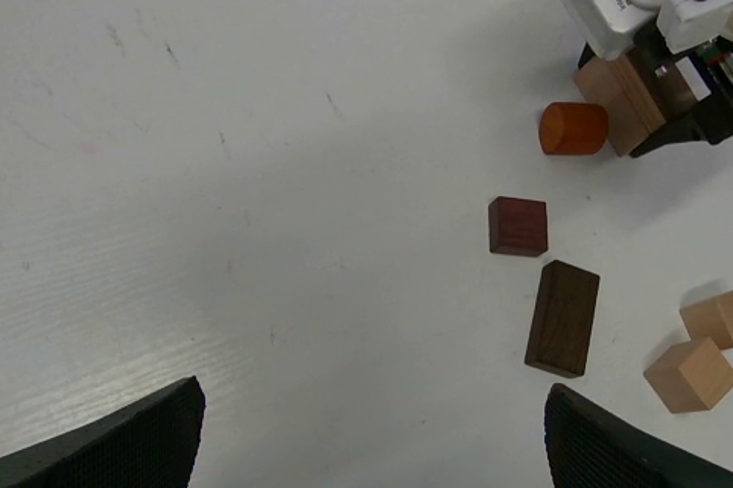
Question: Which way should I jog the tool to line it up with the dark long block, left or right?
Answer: Right

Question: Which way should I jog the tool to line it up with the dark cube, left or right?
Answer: Right

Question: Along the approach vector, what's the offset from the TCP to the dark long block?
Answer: Approximately 12.7 cm

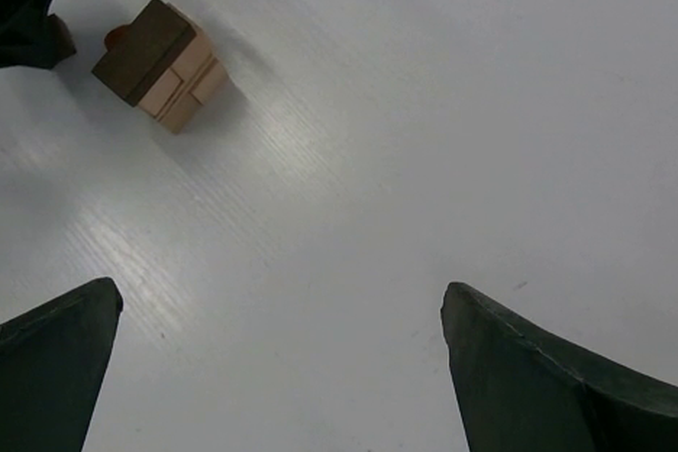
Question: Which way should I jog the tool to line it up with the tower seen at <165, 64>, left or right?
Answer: Left

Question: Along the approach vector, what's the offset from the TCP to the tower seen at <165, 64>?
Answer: Approximately 20.8 cm

